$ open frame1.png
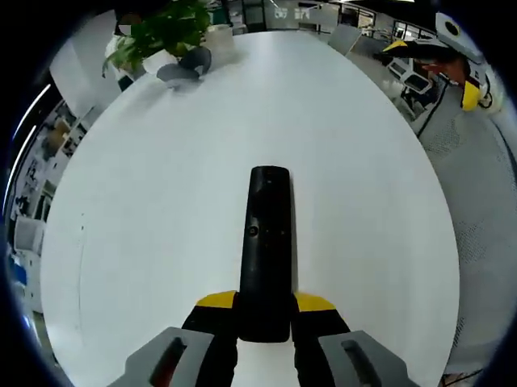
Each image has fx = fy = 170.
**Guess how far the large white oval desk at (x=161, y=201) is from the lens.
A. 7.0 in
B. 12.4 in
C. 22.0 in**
A

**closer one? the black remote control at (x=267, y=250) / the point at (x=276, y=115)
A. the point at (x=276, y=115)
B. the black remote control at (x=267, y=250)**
B

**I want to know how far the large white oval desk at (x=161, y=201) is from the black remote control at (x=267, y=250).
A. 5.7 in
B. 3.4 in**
A

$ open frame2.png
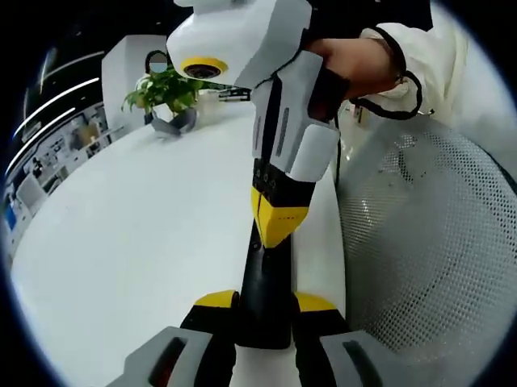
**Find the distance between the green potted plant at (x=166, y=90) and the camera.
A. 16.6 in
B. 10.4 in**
A

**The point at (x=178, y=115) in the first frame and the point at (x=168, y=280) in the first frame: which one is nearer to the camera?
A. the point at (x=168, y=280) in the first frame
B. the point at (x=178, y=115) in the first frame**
A

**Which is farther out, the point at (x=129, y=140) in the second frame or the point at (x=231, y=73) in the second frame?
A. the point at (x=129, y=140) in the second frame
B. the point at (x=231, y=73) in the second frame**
A

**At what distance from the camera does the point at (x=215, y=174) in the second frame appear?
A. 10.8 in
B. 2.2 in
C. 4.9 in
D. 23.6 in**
A

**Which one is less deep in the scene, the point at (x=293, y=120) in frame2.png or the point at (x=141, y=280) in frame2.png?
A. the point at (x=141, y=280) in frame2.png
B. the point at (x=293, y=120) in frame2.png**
B

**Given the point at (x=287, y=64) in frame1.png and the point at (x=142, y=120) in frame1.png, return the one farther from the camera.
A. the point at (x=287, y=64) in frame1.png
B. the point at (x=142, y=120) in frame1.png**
A

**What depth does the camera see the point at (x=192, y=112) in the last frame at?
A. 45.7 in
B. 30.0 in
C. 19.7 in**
C

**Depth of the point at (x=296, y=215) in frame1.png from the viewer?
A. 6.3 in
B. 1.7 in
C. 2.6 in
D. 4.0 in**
A

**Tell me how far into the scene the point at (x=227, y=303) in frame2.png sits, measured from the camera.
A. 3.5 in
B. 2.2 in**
A

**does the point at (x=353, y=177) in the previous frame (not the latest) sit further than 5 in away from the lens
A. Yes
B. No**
A

